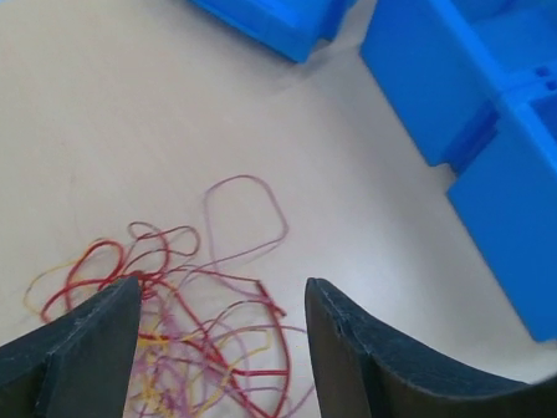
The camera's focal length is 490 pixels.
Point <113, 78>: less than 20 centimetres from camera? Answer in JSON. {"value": false}
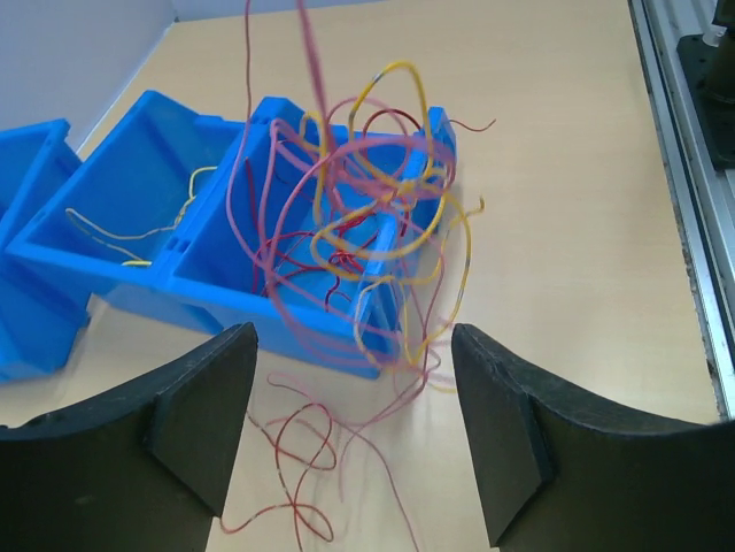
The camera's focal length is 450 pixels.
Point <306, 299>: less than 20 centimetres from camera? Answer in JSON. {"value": false}
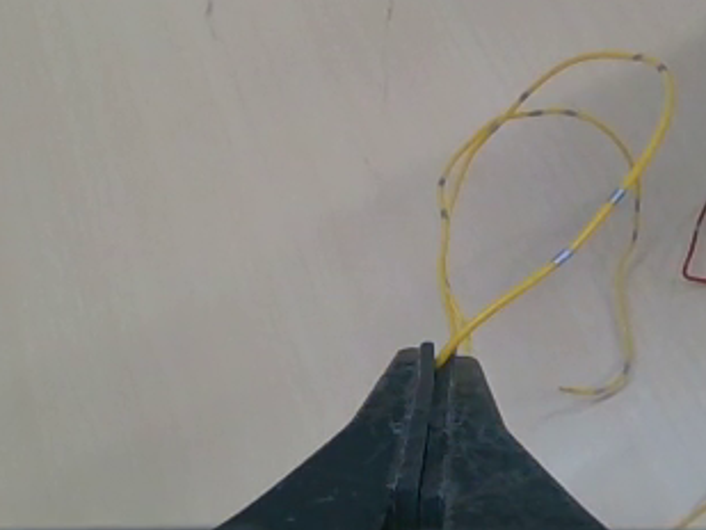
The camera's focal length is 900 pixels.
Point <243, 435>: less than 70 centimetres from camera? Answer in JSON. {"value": true}
